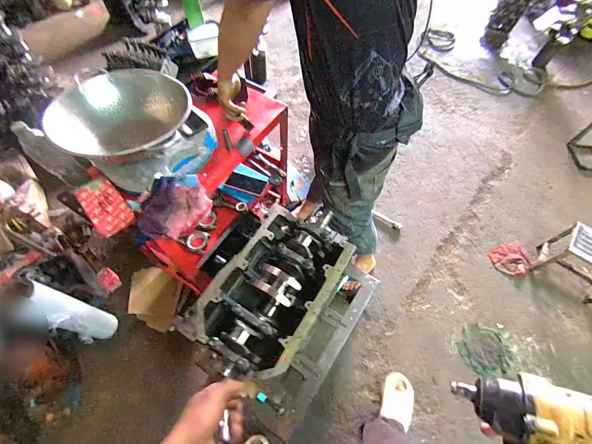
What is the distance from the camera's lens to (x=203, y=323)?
731 mm

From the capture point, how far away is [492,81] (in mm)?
2241

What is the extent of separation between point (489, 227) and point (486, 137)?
2.379ft

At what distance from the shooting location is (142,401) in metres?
1.369

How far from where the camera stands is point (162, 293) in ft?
4.665

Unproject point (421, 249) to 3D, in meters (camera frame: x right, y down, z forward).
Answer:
(0.683, 0.150, 1.564)

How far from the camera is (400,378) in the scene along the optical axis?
3.851 feet

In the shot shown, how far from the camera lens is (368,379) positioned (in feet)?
4.109

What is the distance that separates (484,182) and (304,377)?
1.622 metres

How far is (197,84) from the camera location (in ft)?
3.418

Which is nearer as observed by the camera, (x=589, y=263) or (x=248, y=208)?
(x=248, y=208)

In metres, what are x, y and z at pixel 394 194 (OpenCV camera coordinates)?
(0.587, -0.165, 1.724)

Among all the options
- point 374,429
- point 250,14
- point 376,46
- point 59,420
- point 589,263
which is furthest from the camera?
point 589,263

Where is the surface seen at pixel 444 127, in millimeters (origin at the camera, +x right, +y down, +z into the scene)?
(1030, -658, 2000)

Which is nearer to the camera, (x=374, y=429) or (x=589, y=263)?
(x=374, y=429)

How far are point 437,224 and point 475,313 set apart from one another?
0.498 metres

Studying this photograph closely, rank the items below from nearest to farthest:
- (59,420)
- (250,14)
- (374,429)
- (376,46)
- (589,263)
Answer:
1. (376,46)
2. (250,14)
3. (374,429)
4. (59,420)
5. (589,263)

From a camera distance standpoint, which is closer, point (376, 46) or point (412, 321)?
point (376, 46)

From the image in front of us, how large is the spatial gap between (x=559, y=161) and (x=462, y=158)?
24.74 inches

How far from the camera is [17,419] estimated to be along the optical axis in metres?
1.175

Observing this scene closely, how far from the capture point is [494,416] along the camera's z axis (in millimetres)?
302

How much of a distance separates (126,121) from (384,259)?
4.201ft

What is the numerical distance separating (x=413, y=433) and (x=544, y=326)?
2.753 feet
